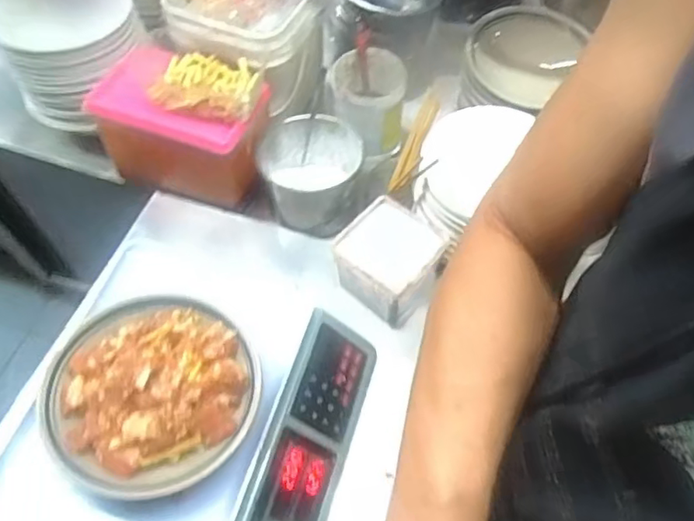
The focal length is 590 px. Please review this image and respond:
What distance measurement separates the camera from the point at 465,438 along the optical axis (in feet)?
1.12

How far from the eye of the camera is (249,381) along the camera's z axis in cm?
57.5

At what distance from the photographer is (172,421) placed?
54.0 cm

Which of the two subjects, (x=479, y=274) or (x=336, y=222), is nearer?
(x=479, y=274)

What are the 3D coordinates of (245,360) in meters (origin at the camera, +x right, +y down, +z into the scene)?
(-0.099, 0.098, 0.585)

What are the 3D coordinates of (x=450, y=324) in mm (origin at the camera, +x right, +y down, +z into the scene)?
(66, 41, 370)

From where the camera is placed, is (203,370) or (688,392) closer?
(688,392)

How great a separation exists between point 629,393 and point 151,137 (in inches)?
26.97

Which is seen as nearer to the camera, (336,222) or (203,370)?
(203,370)

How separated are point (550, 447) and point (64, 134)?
0.82m

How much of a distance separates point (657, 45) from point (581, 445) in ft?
0.71

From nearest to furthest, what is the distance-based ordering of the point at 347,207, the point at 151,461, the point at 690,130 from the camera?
the point at 690,130 → the point at 151,461 → the point at 347,207

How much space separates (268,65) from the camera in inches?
33.69

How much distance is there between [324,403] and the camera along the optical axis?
0.67 metres

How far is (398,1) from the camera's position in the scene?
103.1 cm

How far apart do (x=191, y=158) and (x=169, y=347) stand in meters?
0.32

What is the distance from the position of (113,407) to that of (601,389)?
0.42 meters

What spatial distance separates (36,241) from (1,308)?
0.26 m

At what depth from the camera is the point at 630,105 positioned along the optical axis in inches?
10.78

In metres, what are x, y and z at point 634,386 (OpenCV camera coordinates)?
(0.140, 0.061, 0.278)

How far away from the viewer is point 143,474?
1.738 ft

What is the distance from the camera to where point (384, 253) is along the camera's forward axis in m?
0.73

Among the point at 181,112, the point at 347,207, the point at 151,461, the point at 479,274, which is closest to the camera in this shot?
the point at 479,274
